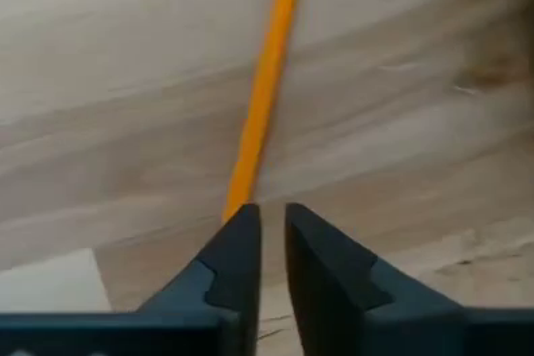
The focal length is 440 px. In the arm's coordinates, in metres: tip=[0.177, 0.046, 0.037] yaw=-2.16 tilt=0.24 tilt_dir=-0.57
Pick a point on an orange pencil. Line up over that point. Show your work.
Orange pencil: at (266, 78)
Where the gripper would land: (263, 177)
Offset right in the image: about 0.001 m
Offset up in the image: about 0.037 m
Image right, in the arm's axes = (cos(yaw), sin(yaw)) = (cos(-2.16), sin(-2.16)) = (-0.556, -0.831)
Image up, in the arm's axes = (-sin(yaw), cos(yaw)) = (0.831, -0.556)
Move = offset right * image right + offset up * image up = 0.001 * (-0.556, -0.831) + 0.037 * (0.831, -0.556) = (0.030, -0.021) m
Goal = tip + move = (0.177, 0.046) + (0.030, -0.021) = (0.207, 0.025) m
Length of the move = sqrt(0.030^2 + (-0.021)^2) = 0.037 m
Lined up before the move (within 0.02 m)? 0.037 >= 0.02, so no
